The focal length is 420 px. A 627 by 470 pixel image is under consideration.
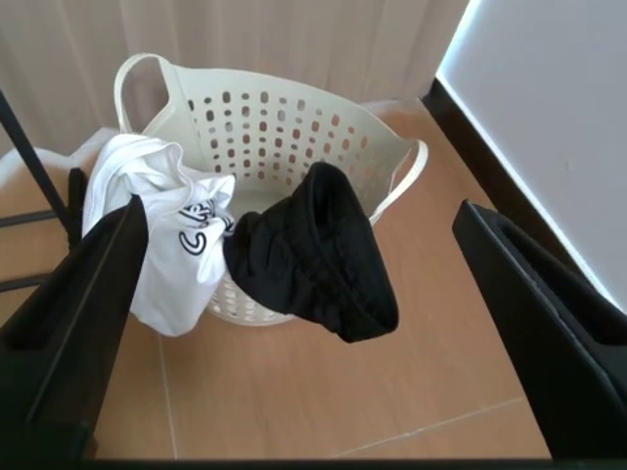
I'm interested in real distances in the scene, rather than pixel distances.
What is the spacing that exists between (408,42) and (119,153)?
818 millimetres

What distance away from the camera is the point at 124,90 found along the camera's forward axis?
2.961ft

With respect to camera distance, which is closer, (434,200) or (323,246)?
(323,246)

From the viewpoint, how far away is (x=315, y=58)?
3.437 ft

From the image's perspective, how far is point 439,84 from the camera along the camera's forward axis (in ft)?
3.945

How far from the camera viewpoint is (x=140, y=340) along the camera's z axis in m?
0.771

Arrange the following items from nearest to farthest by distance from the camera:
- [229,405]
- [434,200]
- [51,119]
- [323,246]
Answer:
[323,246] < [229,405] < [51,119] < [434,200]

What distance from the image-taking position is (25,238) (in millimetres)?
857

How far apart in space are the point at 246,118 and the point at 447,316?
0.568 meters

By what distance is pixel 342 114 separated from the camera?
0.754m

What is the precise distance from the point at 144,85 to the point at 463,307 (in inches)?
33.14

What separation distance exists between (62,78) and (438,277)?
90.5 cm

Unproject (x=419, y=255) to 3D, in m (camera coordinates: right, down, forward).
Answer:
(0.236, 0.045, 0.982)

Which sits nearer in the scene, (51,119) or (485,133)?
(51,119)

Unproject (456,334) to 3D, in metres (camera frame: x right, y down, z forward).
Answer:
(0.283, 0.200, 0.880)

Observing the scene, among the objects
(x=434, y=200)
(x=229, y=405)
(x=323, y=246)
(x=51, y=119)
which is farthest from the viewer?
(x=434, y=200)

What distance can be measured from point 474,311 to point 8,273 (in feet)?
3.162

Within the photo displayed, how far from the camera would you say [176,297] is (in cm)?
57.9

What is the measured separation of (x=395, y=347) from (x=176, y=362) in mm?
416

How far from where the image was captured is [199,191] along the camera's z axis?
1.873 ft

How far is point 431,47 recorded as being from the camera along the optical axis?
3.686 feet

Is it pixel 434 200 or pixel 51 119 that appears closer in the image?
pixel 51 119

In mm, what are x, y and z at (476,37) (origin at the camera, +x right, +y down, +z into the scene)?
(388, -475, 1060)
